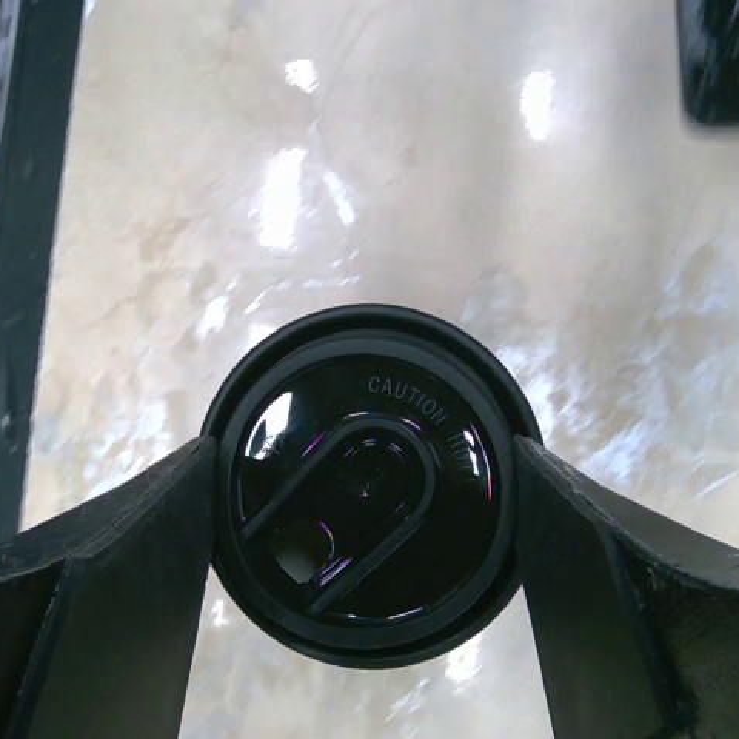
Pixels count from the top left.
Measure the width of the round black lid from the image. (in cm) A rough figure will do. Roughly 7 cm.
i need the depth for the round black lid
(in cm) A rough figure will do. 14 cm, roughly.
